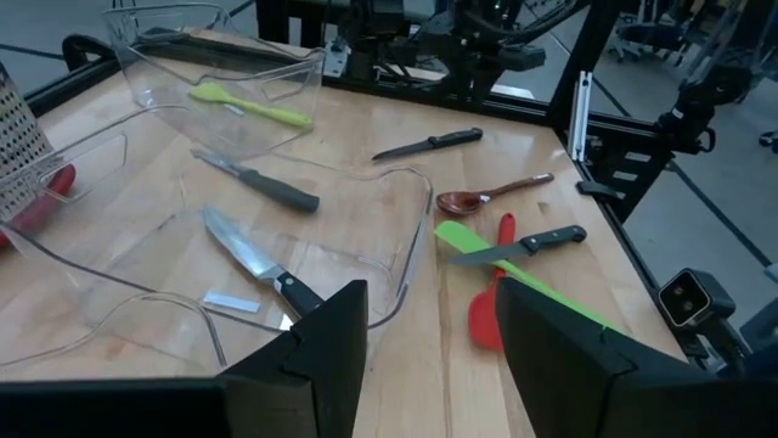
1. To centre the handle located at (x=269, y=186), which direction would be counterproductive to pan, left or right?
right
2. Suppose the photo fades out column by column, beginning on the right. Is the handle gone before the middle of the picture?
no
